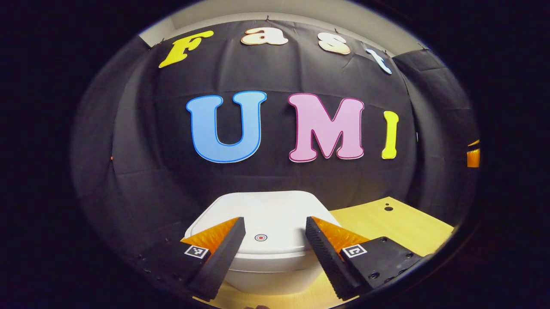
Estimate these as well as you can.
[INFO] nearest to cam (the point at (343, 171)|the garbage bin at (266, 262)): the garbage bin at (266, 262)
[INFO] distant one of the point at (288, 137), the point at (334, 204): the point at (334, 204)
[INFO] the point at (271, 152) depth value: 54.3 centimeters
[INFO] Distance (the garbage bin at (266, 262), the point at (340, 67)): 78.2 centimeters
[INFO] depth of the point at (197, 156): 51.3 centimeters
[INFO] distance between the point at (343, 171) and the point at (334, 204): 21.9 centimeters
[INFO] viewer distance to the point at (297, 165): 56.6 centimeters
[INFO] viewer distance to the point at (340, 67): 46.1 centimeters
